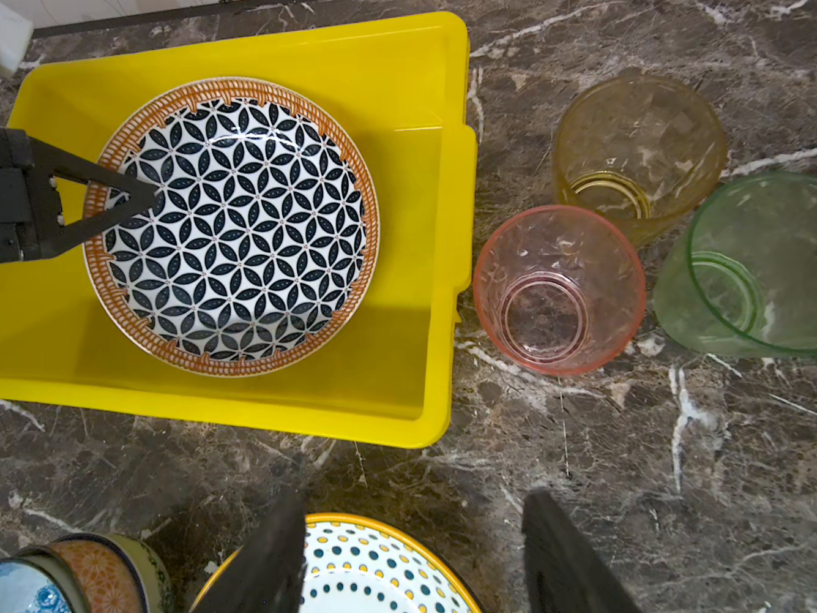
Tell me whether the bright yellow rectangular plastic bin at <183, 404> is left or right of the end effector. Left
How far does the hand have to reach forward to get level with the bright yellow rectangular plastic bin at <183, 404>? 12 cm
